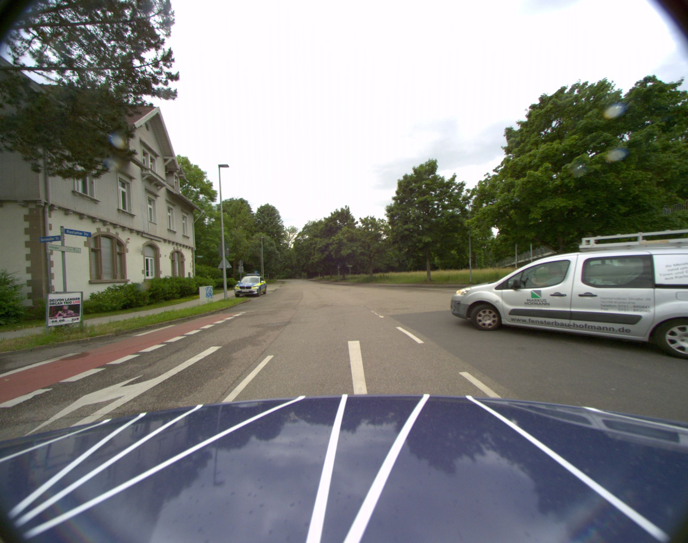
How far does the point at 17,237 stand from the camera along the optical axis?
31.4ft

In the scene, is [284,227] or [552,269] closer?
[552,269]

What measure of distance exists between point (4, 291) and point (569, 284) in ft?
52.0

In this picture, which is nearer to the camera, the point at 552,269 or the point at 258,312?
the point at 552,269

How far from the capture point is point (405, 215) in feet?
77.5

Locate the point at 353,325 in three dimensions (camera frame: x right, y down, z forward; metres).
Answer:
(0.26, 1.59, 7.52)

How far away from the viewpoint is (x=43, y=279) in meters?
9.78

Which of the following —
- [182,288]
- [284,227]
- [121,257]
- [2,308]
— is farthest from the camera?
[284,227]

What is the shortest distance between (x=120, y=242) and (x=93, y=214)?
246cm

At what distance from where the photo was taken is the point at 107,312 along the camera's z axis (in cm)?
1079

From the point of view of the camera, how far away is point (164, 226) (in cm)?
1954

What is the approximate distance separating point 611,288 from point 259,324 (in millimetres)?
8832

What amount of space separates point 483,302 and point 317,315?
5977 mm

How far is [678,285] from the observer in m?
3.60

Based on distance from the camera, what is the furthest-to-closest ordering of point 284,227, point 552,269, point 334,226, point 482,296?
1. point 284,227
2. point 334,226
3. point 482,296
4. point 552,269

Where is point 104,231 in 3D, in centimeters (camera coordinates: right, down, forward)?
(-1315, -235, 1318)

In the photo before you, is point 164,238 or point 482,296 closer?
point 482,296

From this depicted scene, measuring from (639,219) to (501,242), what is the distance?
8.24 meters

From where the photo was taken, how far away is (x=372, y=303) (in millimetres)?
12230

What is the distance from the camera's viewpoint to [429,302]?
37.8 ft

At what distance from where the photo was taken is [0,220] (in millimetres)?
9429

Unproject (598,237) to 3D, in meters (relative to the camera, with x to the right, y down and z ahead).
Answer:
(16.68, -2.42, 15.89)

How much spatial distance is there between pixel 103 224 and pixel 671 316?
20507mm
